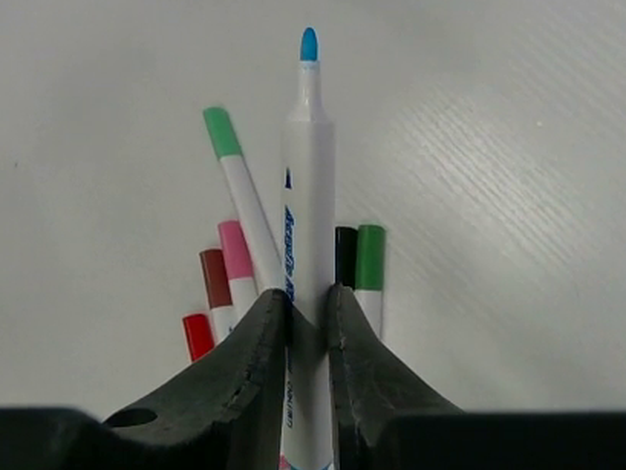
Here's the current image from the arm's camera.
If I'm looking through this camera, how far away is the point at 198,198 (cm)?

Around 32.3 cm

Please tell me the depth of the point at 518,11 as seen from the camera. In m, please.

Around 0.268 m

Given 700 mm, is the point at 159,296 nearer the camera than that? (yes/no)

Yes

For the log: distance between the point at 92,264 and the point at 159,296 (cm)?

Around 5.1 cm

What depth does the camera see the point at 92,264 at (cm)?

Around 34.6 cm

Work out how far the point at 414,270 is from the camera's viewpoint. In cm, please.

Around 27.2 cm

